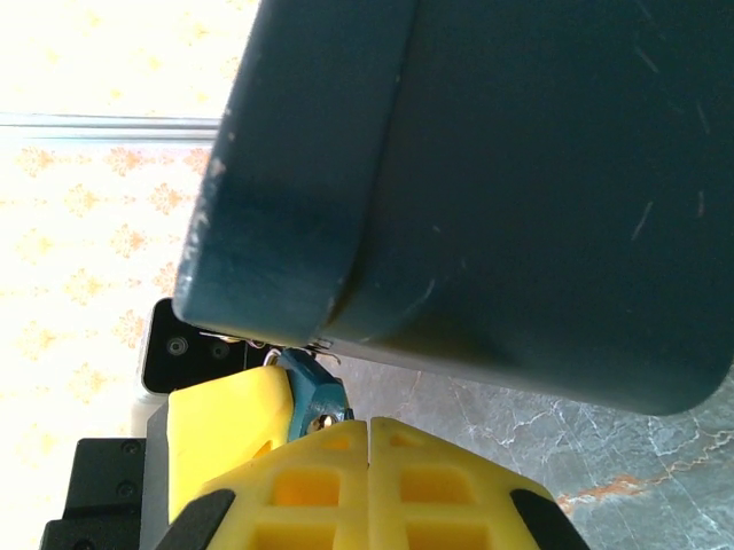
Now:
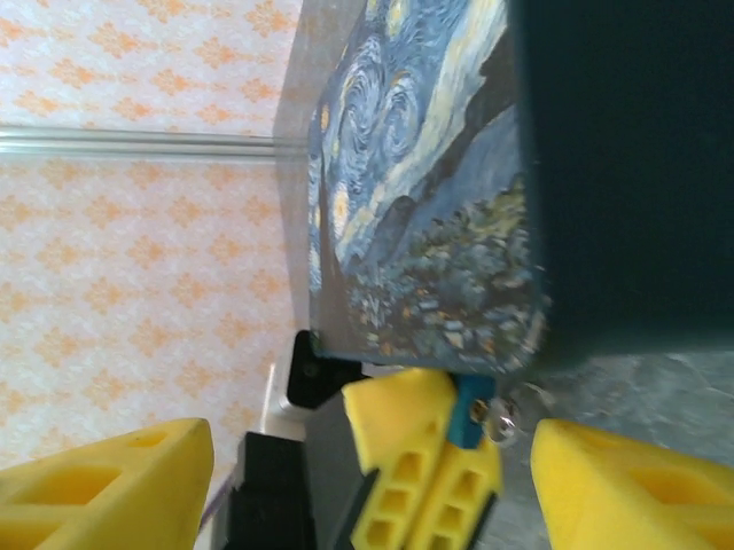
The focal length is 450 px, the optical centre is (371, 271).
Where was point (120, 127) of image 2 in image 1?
[96, 112]
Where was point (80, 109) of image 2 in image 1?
[52, 93]
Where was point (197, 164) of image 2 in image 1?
[179, 150]
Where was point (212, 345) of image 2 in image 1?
hidden
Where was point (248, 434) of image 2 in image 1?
moved
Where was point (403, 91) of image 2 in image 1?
out of view
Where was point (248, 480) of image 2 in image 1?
moved
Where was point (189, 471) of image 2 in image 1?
on the gripper
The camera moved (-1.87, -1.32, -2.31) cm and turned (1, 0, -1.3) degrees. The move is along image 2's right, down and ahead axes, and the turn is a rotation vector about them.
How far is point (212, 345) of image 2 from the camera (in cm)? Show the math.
In image 1: hidden, so can't triangulate
Depth by eye ≈ 72.3 cm
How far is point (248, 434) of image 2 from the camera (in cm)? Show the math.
In image 1: it moved, so can't triangulate
Depth by eye ≈ 18.5 cm
